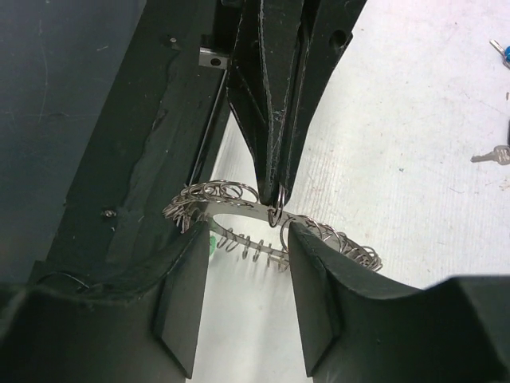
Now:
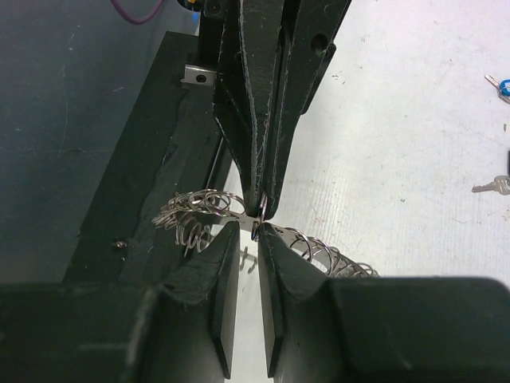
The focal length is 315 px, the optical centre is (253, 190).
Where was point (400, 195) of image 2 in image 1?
[399, 164]
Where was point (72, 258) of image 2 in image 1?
[58, 228]
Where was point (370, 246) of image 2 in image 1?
[368, 215]
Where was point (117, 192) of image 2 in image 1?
[104, 159]
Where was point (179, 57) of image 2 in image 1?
[169, 15]
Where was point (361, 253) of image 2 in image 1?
[358, 223]
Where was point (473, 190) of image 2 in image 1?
[472, 160]
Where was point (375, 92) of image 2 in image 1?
[376, 56]
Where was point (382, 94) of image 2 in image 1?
[384, 59]
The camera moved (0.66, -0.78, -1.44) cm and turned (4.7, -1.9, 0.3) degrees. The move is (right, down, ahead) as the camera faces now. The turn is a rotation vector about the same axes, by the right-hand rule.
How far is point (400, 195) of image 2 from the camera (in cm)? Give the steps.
Same point in image 1: (399, 164)
Lens distortion: small
With the camera's turn undone = (399, 164) rotated by (-4.7, 1.9, -0.3) degrees = (411, 189)
Disparity in x = 411 − 400 = 11 px
Pixels from centre = 411 − 253 = 158 px
Depth = (focal length × move right − pixels from centre × move ahead) ÷ disparity = (315 × 0.66 − 158 × (-1.44)) ÷ 11 = (207.9 − (-227.52)) ÷ 11 = 435.42 ÷ 11 = 39.6 cm
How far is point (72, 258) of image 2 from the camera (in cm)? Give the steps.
Same point in image 1: (58, 228)
Lens distortion: small
With the camera's turn undone = (58, 228) rotated by (-4.7, 1.9, -0.3) degrees = (70, 255)
Disparity in y = 255 − 258 = -3 px, too small to triangulate
Estimated depth ≈ 37.3 cm
